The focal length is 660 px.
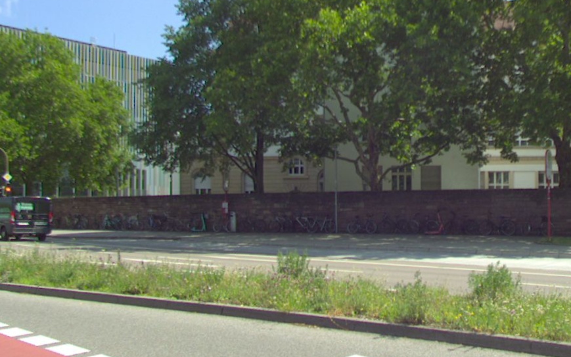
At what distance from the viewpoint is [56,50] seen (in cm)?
5619

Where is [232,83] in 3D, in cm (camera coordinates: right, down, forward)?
(-267, -479, 3473)

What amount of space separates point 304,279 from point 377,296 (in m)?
1.96

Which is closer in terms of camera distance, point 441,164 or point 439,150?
point 439,150

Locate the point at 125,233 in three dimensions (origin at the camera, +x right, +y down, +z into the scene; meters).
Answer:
(-10.55, 3.60, 45.23)

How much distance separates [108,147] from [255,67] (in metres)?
27.9

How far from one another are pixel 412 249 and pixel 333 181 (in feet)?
69.4

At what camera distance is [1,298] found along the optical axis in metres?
10.7

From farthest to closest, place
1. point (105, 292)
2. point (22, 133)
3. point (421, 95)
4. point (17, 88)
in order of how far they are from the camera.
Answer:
point (17, 88) → point (22, 133) → point (421, 95) → point (105, 292)

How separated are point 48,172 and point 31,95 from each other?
22.4 feet

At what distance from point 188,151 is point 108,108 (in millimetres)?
19812

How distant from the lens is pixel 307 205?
3634 cm

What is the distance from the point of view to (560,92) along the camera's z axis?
25.2 m

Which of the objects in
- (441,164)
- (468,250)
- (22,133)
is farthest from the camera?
(22,133)

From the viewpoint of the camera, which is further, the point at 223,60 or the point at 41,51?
the point at 41,51

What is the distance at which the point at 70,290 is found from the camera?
10493 millimetres

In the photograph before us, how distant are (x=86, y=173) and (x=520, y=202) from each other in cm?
3922

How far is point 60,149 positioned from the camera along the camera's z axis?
53.0 metres

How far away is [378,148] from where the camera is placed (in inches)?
1363

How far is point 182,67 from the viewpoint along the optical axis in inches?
1444

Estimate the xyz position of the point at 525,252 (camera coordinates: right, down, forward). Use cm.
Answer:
(782, 233, 2056)

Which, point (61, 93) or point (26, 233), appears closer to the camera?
point (26, 233)

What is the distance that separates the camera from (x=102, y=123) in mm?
54764
